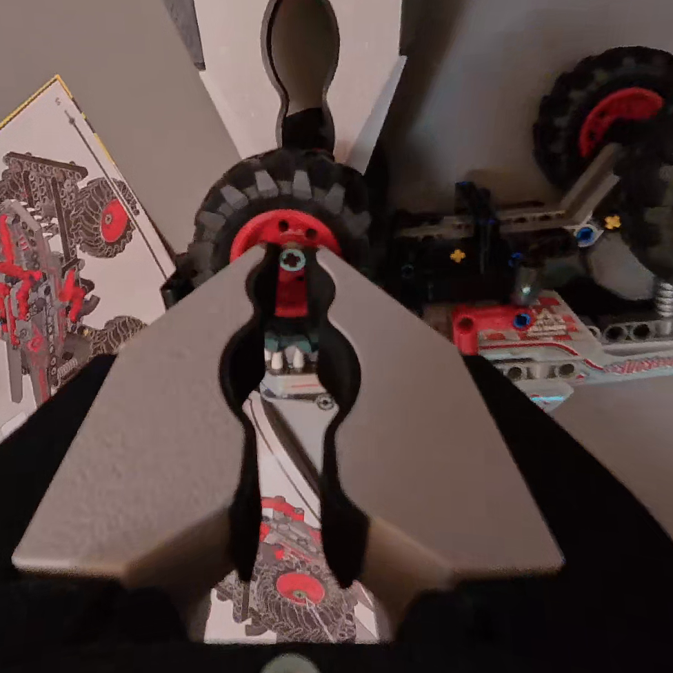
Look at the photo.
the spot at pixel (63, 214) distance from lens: 27 centimetres
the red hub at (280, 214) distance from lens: 14 centimetres
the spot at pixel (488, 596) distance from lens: 7 centimetres
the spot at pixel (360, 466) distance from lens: 8 centimetres
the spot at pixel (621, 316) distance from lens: 19 centimetres
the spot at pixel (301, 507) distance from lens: 26 centimetres
